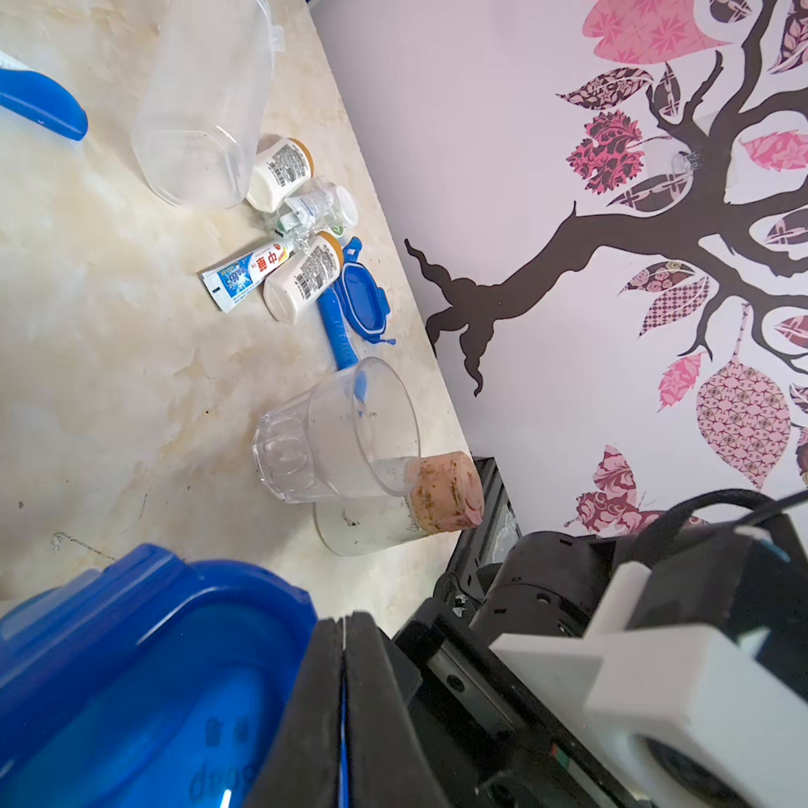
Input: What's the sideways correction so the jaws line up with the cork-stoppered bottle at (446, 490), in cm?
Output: Right by 7.0 centimetres.
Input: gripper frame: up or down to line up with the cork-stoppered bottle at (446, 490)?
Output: Down.
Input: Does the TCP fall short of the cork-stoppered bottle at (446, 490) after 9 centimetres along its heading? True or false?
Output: True.
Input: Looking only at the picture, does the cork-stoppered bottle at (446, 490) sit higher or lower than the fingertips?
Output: Higher.
